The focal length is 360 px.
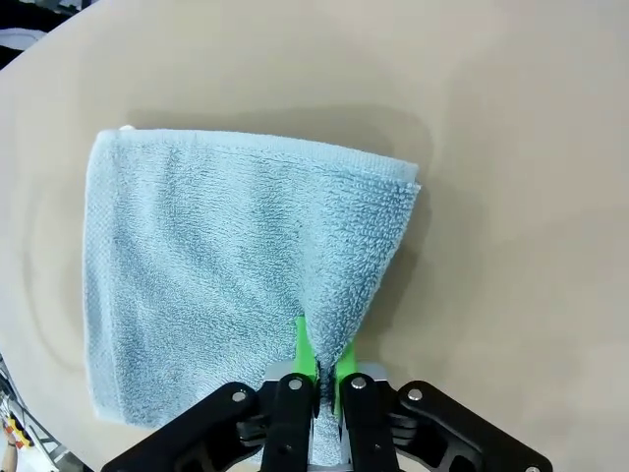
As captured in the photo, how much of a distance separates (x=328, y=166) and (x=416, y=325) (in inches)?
3.10

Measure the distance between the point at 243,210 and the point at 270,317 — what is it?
4.5 centimetres

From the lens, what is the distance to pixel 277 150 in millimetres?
123

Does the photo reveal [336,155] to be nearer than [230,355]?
Yes

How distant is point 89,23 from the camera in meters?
0.17

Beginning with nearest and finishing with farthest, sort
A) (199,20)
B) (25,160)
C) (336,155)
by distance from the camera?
(336,155) < (199,20) < (25,160)

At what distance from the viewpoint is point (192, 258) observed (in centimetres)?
15.1

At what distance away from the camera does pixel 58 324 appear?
0.28 metres

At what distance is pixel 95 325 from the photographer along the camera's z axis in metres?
0.17

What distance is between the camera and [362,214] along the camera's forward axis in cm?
11.5

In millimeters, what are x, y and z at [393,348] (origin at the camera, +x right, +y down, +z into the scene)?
(35, 47, 155)

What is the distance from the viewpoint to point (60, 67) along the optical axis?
0.19 m

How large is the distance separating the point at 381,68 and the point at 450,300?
0.10 meters

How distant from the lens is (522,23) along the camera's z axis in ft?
0.32

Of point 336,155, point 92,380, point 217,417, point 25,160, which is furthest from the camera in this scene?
point 25,160

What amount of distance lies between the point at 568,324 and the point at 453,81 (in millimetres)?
109

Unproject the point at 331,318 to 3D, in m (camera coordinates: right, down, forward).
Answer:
(0.006, 0.026, 0.122)

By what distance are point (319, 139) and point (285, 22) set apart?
54mm

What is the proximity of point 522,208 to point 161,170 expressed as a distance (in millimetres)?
149

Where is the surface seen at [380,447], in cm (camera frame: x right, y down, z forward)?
(1.6, 4.9, 7.6)

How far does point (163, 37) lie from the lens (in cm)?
15.2

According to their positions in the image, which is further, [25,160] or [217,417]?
[25,160]

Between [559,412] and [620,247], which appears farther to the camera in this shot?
[559,412]
